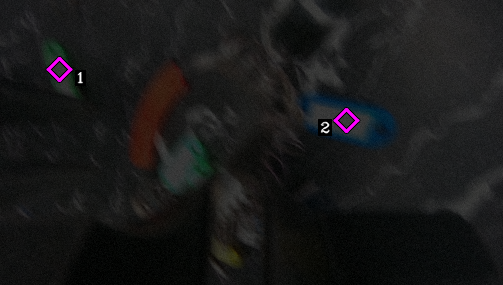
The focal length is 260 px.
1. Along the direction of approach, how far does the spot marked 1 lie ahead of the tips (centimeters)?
8 cm.
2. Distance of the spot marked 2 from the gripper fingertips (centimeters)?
7 cm.
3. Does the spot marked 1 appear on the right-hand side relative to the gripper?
No.
